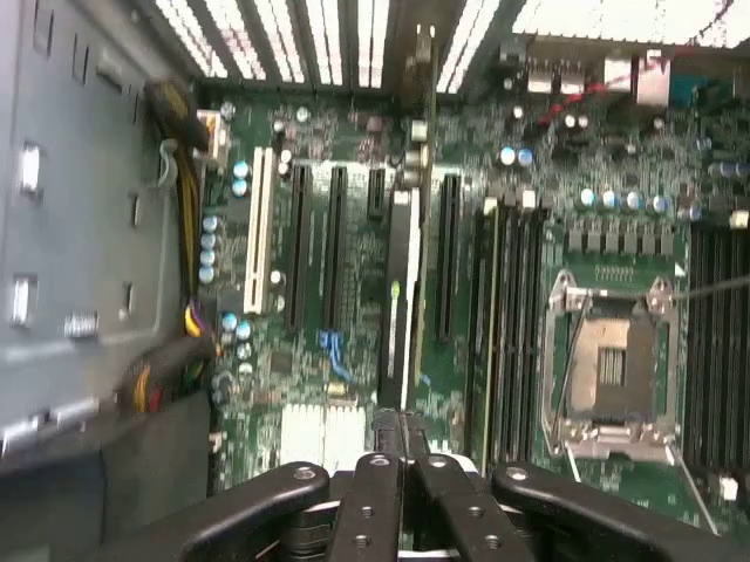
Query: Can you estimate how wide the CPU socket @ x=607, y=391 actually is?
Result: 75 mm
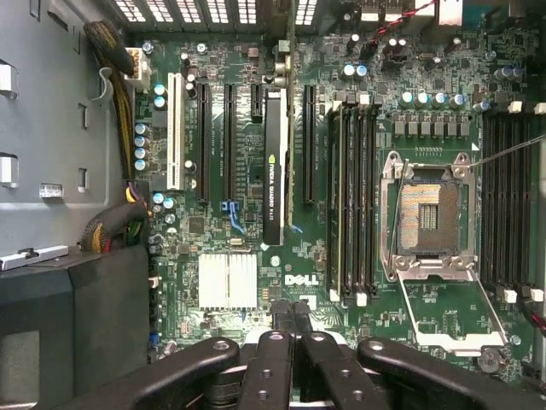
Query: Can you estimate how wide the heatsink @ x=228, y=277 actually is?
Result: 44 mm
